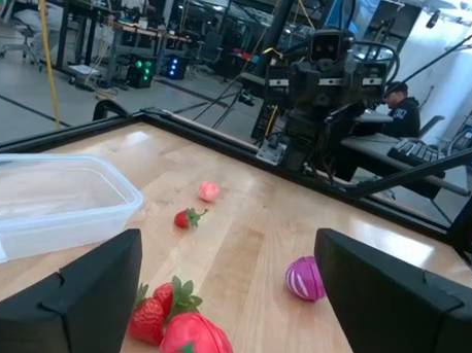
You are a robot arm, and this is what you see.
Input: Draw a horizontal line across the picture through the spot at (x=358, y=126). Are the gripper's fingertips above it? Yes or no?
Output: No.
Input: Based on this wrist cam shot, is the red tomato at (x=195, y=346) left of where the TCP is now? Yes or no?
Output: yes
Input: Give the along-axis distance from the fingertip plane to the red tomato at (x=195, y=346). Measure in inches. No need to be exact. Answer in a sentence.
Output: The remaining forward travel before the fingers are even with the red tomato at (x=195, y=346) is 3 in.
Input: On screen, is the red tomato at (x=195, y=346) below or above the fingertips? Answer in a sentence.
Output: In the image, the red tomato at (x=195, y=346) is below the fingertips.
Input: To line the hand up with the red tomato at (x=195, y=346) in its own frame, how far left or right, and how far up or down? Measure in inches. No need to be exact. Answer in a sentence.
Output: Aligning the claw with the red tomato at (x=195, y=346) in the gripper's own frame takes 1 in to the left and 5 in down.
